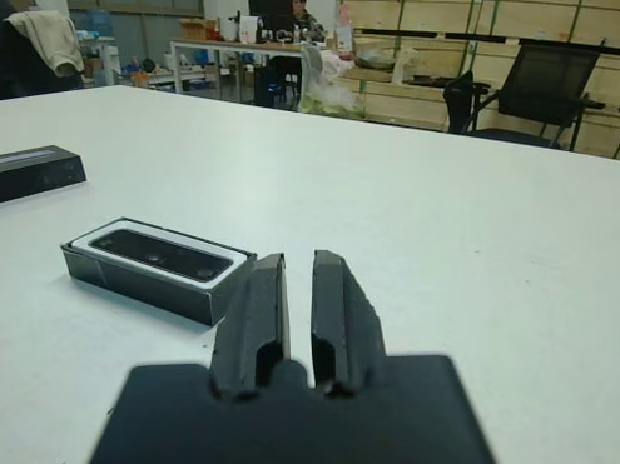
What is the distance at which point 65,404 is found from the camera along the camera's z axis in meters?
0.142

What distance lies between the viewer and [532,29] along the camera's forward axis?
7.454 ft

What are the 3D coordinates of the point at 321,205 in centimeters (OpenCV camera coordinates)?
(1.0, -2.4, 34.9)

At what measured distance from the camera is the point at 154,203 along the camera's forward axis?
1.093ft

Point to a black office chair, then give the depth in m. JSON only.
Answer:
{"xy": [536, 88], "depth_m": 2.131}

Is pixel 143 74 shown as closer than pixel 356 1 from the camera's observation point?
No

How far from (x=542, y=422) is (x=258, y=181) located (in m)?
0.320

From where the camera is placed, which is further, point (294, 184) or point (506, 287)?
point (294, 184)

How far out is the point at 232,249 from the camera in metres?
0.224

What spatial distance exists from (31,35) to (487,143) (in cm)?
202.6

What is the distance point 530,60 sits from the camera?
213.9 cm

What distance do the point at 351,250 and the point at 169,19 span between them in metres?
5.019

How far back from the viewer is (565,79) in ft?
6.750

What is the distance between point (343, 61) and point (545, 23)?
1.163 meters

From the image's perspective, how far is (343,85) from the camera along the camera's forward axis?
2607mm

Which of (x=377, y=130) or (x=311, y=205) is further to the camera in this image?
(x=377, y=130)

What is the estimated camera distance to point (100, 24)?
3.686 m

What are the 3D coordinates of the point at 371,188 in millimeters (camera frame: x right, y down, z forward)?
(64, -45, 400)
